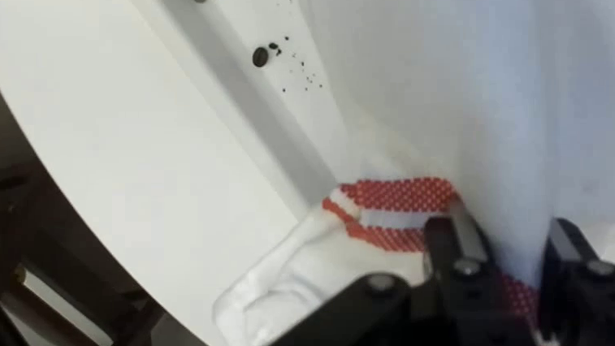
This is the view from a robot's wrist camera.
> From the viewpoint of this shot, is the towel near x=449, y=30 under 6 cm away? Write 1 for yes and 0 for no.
0
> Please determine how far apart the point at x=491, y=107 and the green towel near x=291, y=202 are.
There isn't a green towel in this view.
